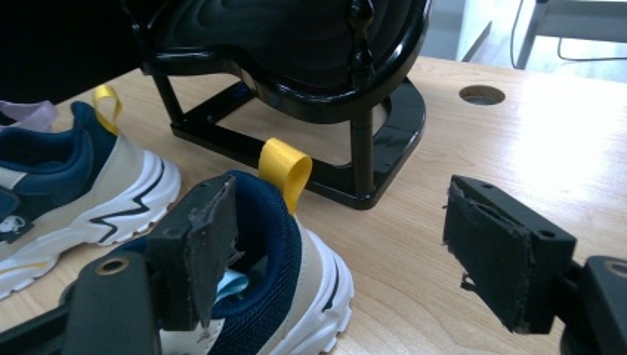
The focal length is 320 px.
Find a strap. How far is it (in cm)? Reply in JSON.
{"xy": [286, 163], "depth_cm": 14.6}
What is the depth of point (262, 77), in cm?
22.8
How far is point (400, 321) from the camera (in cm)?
19.5
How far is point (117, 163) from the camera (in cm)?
24.8
